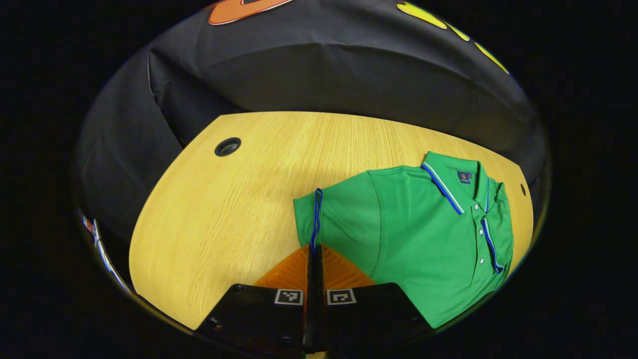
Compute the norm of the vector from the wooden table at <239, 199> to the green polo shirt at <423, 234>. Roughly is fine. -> 0.22 m
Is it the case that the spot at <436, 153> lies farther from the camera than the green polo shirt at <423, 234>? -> Yes
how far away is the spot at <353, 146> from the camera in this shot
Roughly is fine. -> 0.23 m
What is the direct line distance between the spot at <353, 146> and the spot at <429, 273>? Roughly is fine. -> 0.22 m
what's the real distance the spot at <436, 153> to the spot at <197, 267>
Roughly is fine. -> 0.38 m
